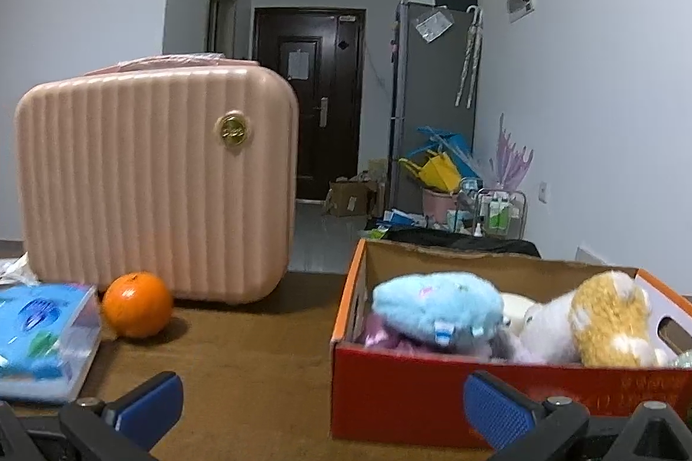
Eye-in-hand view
Tell me if the orange-red cardboard box at (384, 395) is up or down from the yellow plush at (610, 310) in this photo.
down
As seen in the frame, should the orange-red cardboard box at (384, 395) be carried up or down to reach the light blue plush at (450, 310)?
up
What horizontal direction, left or right, takes the orange-red cardboard box at (384, 395) to the pink ribbed case at (135, 176) in this picture?
left
